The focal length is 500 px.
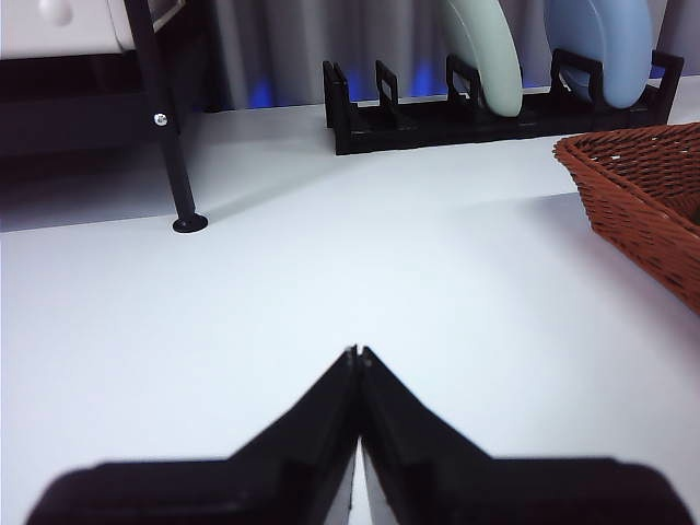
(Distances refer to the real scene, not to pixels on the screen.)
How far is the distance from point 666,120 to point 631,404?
1.613 ft

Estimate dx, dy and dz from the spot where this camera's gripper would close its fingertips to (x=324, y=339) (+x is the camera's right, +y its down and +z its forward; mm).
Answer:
(-21, 20, 170)

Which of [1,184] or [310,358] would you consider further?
[1,184]

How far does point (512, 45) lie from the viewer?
507 millimetres

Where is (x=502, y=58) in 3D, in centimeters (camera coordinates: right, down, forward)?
(14.9, -21.1, 51.4)

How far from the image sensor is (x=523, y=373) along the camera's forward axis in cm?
27.6

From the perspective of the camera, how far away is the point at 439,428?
0.287ft

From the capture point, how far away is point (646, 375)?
0.893 feet

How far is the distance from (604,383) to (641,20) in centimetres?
42.2

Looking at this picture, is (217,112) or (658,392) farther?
(217,112)

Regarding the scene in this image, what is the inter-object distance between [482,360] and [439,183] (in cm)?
25.0

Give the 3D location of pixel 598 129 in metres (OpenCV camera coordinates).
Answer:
(0.289, -0.161, 0.600)

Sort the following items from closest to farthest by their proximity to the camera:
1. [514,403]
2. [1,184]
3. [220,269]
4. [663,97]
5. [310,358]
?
[514,403] → [310,358] → [220,269] → [1,184] → [663,97]

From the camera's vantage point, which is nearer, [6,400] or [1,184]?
[6,400]

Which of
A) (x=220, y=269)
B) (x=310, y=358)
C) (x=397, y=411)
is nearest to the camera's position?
(x=397, y=411)

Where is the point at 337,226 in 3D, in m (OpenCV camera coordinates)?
(-0.018, -0.031, 0.423)

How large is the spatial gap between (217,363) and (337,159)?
0.326 meters

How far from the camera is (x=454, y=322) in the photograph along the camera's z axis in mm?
314

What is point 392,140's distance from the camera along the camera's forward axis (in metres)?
0.570

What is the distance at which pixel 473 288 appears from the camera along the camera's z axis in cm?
34.4

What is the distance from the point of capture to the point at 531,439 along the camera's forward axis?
24.0 centimetres

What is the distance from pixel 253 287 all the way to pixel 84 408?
5.03 inches

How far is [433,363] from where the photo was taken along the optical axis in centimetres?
28.4

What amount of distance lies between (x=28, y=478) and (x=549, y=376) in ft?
0.864

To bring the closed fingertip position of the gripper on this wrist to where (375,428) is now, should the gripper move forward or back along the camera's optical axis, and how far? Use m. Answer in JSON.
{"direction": "back", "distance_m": 0.040}

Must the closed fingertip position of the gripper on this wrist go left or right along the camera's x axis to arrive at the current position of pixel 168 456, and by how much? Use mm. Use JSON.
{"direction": "left", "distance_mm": 90}

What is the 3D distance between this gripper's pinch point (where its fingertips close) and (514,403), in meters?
0.157
